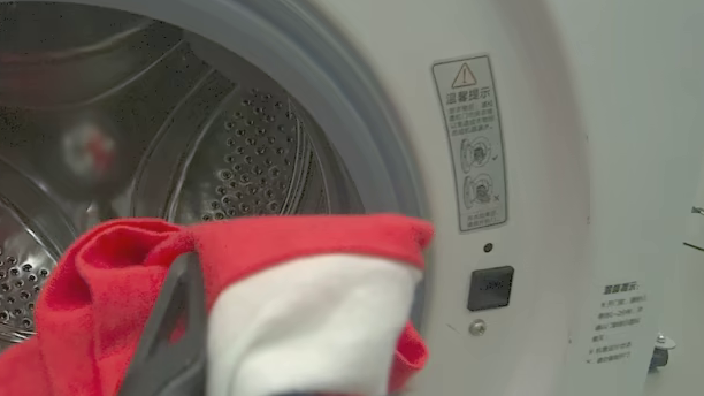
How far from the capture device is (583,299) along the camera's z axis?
0.289 meters

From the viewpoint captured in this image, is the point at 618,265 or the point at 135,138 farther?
the point at 135,138

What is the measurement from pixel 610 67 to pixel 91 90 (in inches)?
15.37

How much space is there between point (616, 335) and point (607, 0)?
16.1 cm

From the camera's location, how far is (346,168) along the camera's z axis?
233 mm

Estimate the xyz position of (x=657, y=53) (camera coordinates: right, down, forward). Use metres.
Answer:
(0.121, -0.058, 0.256)

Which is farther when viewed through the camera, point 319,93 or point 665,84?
point 665,84

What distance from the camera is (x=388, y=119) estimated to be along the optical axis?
233mm

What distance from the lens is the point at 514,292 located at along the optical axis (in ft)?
0.966

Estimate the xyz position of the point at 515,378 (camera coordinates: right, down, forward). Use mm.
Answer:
(79, 92, 310)

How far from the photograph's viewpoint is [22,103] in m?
0.439

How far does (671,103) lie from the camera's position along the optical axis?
0.882ft

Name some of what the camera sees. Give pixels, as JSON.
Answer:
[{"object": "cloth", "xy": [292, 314]}]

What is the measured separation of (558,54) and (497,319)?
0.129m

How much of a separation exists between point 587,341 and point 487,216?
0.270ft

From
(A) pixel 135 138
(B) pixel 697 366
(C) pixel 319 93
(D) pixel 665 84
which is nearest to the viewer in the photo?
(C) pixel 319 93

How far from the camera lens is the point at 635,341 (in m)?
0.315

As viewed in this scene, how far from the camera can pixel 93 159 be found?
49.3 centimetres
